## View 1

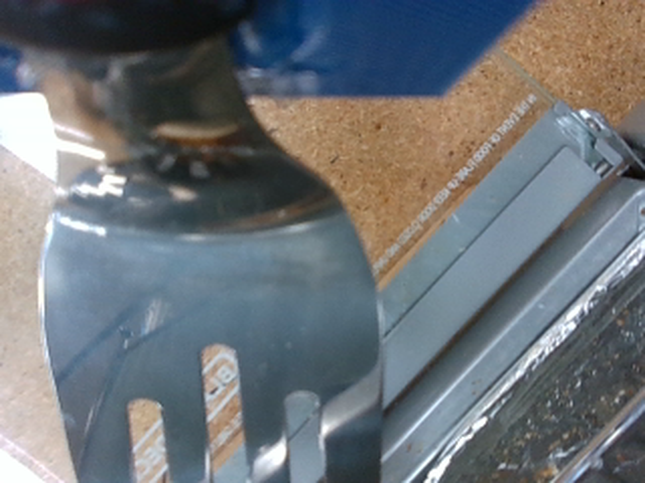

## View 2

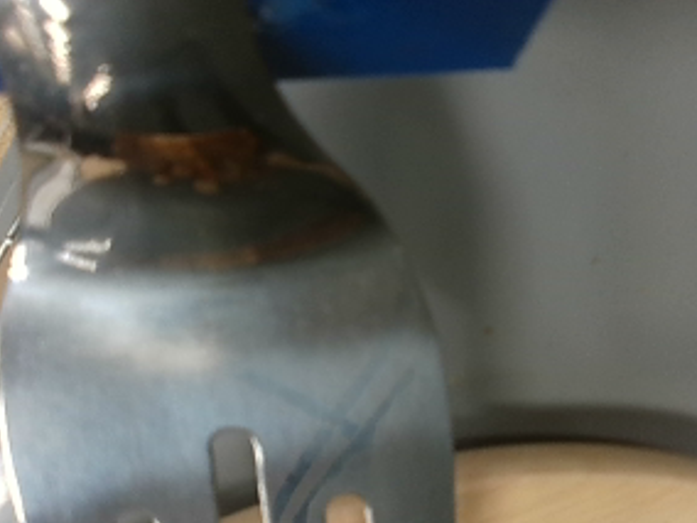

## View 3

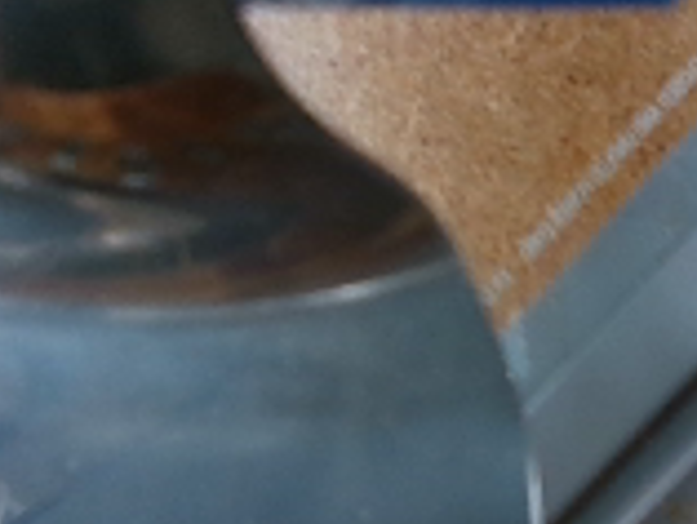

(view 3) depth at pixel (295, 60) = 242 mm
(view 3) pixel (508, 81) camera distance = 241 mm
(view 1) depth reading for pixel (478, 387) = 157 mm
